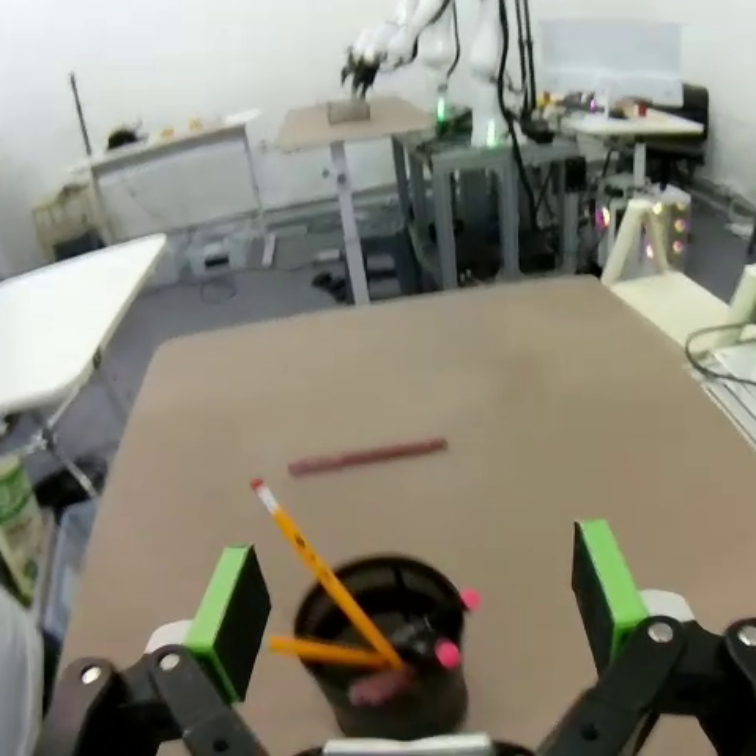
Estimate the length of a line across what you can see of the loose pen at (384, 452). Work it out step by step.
Actual size ~ 14.2 cm
Opposite edges: (288, 470), (446, 441)
Size in pixels = sqrt((446 - 288)**2 + (470 - 441)**2) = 161 px
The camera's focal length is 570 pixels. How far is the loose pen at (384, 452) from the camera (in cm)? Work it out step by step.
Depth = focal length * actual size / size in pixels = 570 * 14.2 / 161 = 50.3 cm
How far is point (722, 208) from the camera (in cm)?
344.7
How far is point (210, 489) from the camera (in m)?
0.483
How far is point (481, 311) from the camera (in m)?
0.699
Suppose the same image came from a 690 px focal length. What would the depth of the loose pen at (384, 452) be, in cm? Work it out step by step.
Depth = focal length * actual size / size in pixels = 690 * 14.2 / 161 = 60.9 cm
